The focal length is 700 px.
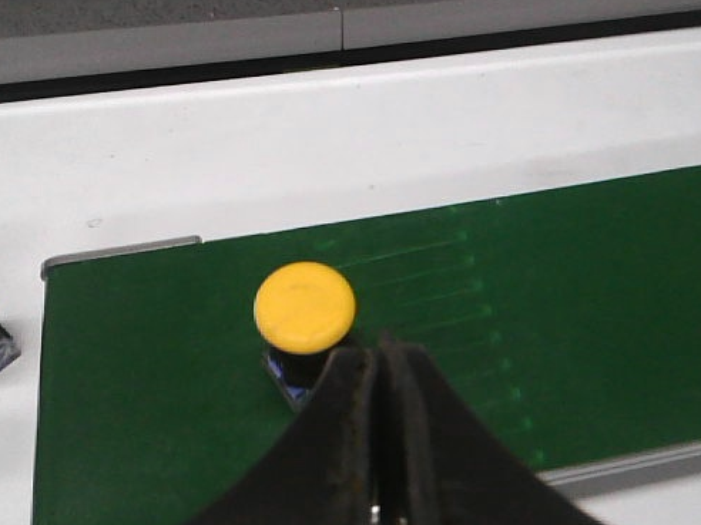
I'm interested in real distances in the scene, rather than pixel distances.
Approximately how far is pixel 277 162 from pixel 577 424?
26.4 cm

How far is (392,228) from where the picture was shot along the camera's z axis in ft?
1.21

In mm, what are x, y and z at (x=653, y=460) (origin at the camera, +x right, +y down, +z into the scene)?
(136, 89, 317)

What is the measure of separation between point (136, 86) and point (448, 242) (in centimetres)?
28.4

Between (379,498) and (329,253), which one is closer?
(379,498)

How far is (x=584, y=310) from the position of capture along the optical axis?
0.34 meters

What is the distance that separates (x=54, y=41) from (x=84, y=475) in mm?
302

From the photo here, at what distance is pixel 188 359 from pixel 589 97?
1.146 feet

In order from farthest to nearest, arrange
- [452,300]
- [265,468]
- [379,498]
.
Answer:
[452,300], [379,498], [265,468]

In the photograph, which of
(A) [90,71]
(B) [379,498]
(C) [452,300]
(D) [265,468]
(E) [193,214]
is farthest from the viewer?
(A) [90,71]

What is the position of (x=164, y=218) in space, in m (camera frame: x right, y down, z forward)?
(-0.119, -0.029, 0.454)

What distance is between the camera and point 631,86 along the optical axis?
1.685 feet

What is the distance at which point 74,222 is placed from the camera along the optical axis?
45.2 centimetres

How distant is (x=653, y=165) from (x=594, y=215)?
0.14m

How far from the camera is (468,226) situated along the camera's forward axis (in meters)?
0.37

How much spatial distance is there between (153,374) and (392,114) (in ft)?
0.86

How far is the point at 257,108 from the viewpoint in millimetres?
502

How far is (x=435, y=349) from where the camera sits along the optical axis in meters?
0.33

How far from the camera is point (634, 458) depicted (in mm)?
308

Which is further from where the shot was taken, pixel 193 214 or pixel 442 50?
pixel 442 50

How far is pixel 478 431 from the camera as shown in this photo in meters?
0.09

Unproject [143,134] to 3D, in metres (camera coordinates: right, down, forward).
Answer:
(-0.144, -0.089, 0.489)
